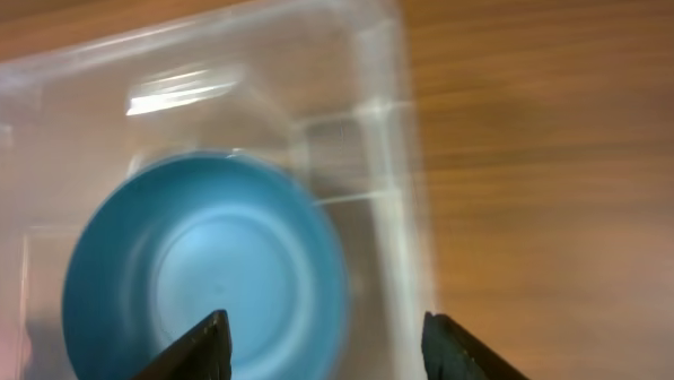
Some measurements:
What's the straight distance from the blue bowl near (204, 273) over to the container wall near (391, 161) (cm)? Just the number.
18.5
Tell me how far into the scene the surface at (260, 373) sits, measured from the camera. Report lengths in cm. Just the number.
27.8
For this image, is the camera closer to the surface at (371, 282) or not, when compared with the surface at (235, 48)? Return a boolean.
true
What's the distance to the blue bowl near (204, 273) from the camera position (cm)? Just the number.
31.2
